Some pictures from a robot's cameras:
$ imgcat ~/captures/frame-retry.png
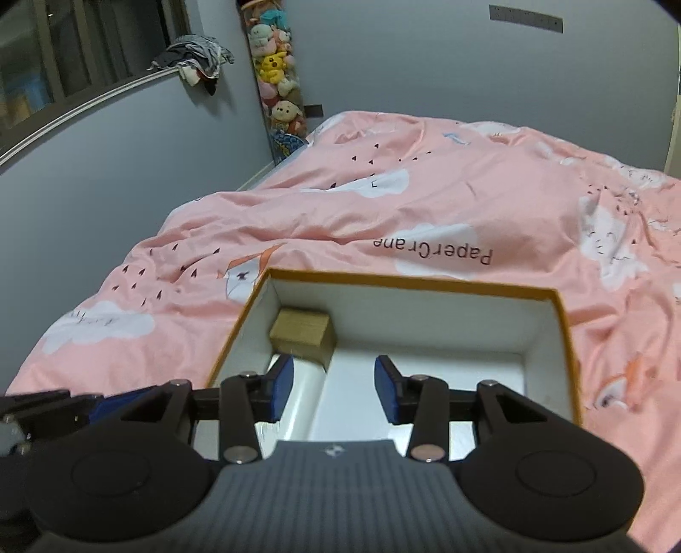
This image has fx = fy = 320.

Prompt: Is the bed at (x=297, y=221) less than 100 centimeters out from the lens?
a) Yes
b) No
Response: a

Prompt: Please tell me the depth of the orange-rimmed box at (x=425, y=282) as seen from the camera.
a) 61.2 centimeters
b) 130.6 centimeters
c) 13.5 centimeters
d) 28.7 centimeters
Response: d

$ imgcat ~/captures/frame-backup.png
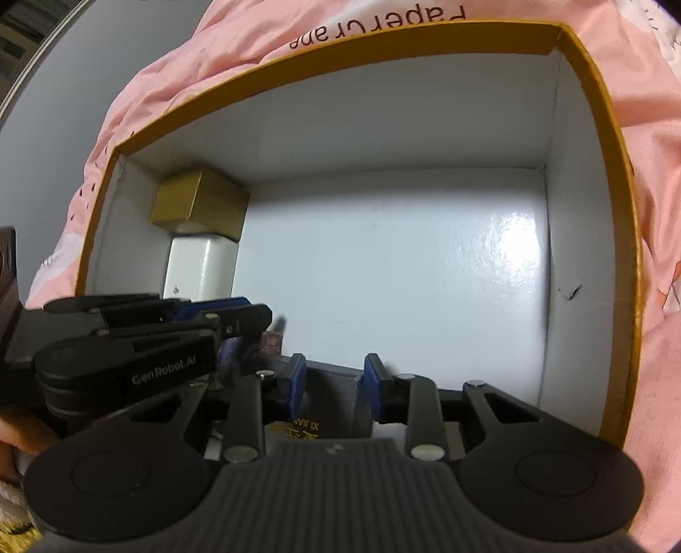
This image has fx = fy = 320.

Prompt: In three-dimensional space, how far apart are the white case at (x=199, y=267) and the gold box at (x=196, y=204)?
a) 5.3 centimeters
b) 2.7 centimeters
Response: a

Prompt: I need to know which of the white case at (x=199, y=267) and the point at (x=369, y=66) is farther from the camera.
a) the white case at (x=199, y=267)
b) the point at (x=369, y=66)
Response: a

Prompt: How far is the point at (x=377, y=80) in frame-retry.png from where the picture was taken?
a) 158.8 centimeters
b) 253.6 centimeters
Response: a

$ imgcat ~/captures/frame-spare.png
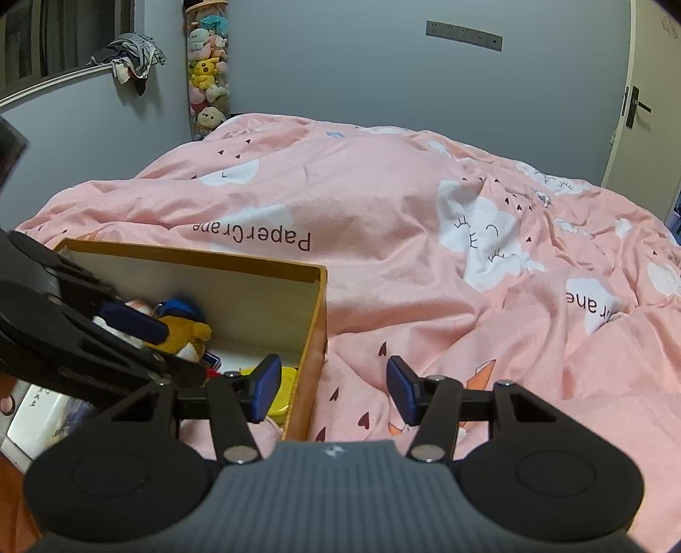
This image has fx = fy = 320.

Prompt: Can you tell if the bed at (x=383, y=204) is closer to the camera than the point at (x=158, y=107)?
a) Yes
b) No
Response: a

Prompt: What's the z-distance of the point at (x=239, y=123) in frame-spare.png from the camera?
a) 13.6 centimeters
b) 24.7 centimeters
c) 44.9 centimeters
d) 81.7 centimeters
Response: d

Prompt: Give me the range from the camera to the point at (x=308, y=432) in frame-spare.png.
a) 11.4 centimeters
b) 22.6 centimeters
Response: b

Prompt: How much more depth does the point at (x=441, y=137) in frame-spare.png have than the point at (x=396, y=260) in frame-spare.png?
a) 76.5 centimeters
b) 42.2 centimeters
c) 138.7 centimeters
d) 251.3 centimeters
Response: b

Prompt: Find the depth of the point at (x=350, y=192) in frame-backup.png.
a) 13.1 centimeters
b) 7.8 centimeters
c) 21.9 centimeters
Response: c

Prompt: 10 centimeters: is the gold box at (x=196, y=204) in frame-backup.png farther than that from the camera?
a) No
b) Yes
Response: b

